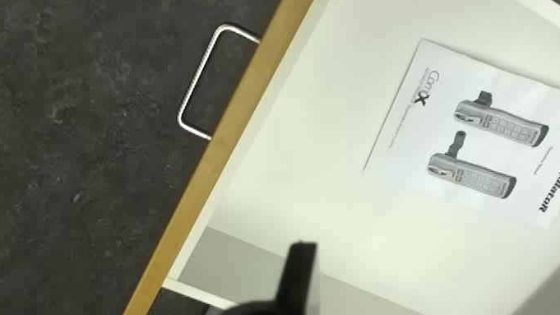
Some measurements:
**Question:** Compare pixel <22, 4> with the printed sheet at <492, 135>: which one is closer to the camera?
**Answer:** the printed sheet at <492, 135>

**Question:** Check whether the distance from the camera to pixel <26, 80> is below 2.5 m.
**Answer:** yes

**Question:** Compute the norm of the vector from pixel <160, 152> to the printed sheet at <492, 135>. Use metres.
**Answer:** 1.049 m

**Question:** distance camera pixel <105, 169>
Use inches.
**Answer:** 59.2 in

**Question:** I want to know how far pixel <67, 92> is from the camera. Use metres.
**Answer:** 1.417 m

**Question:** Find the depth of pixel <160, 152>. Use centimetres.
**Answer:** 147.1 cm

